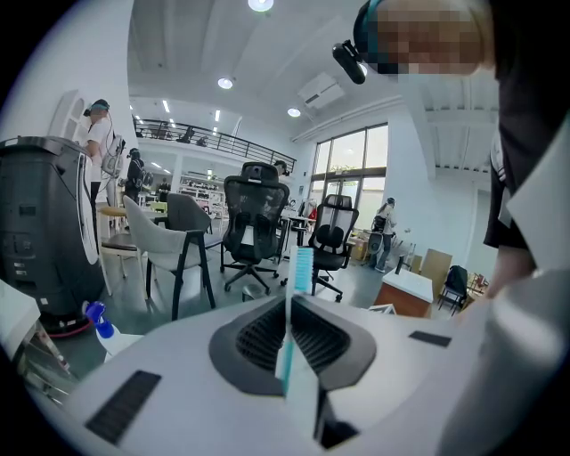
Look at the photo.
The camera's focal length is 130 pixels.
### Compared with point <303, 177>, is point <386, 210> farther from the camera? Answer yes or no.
No

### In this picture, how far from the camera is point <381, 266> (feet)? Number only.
8.0

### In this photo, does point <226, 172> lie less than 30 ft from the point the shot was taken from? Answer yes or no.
Yes

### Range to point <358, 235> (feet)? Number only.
11.0

